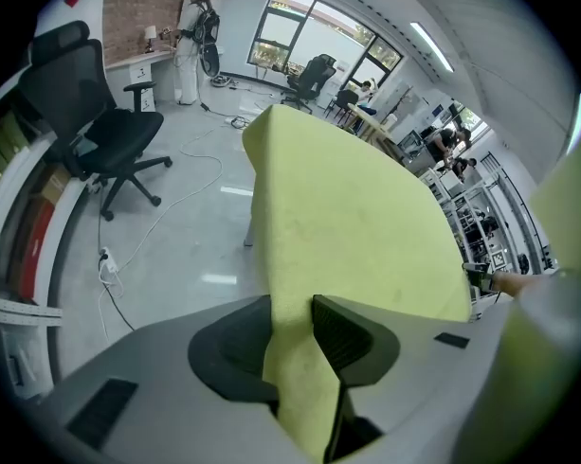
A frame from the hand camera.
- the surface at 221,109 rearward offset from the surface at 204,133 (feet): 1.3
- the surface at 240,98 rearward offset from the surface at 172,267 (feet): 4.8
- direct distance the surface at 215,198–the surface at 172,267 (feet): 2.5
